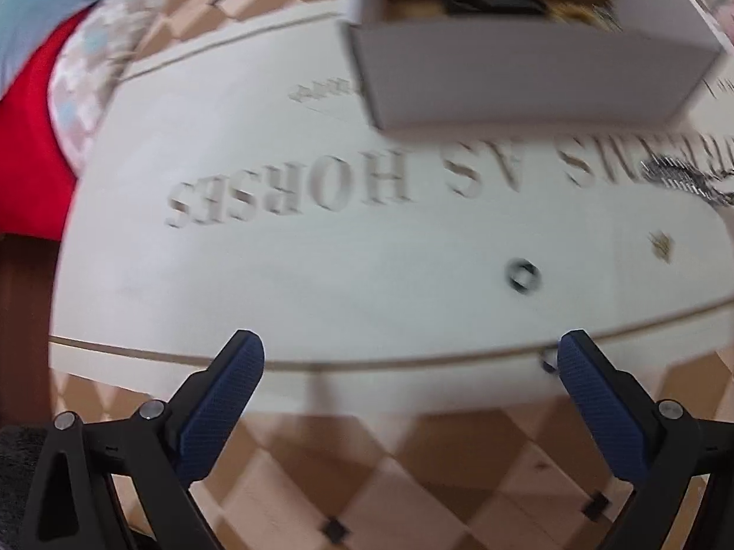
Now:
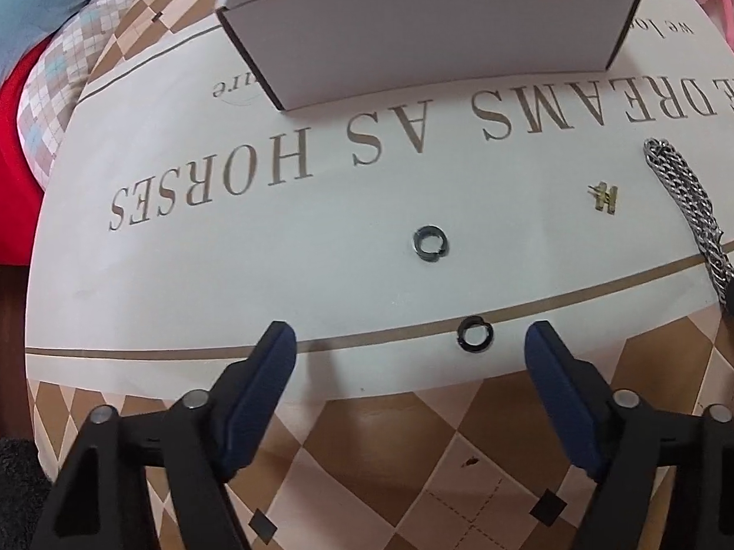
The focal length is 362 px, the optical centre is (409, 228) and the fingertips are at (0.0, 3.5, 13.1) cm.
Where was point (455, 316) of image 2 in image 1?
[539, 342]
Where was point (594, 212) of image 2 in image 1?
[653, 258]
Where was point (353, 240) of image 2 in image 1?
[452, 267]
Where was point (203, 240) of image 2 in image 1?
[283, 251]
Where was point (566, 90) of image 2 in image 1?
[634, 142]
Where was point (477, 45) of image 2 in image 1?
[571, 95]
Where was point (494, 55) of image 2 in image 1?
[582, 105]
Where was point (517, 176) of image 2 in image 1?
[594, 220]
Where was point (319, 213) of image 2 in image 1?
[418, 238]
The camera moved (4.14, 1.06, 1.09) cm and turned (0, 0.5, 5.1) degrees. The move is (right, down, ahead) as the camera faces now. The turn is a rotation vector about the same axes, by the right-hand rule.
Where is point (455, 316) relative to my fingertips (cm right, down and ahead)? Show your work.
Match in image 1: (539, 342)
Lens distortion: too large to triangulate
Depth ≈ 13.3 cm
Right of the camera = (x - centre x) · depth / focal length = (455 - 409) · 13.3 / 362 = 1.7 cm
Down from the camera = (y - centre y) · depth / focal length = (316 - 228) · 13.3 / 362 = 3.2 cm
From the fingertips = (right, down, depth) - fingertips = (1.7, 3.2, 13.3) - (0.0, 3.5, 13.1) = (1.7, -0.3, 0.2) cm
Between the fingers? yes
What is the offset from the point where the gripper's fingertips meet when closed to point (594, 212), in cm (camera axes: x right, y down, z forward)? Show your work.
Match in image 1: (653, 258)
Lens distortion: too large to triangulate
Depth ≈ 13.9 cm
Right of the camera ≈ 7.8 cm
Down from the camera ≈ -0.7 cm
From the fingertips = (right, down, depth) - fingertips = (7.8, -0.7, 13.9) - (0.0, 3.5, 13.1) = (7.8, -4.2, 0.8) cm
Between the fingers? no
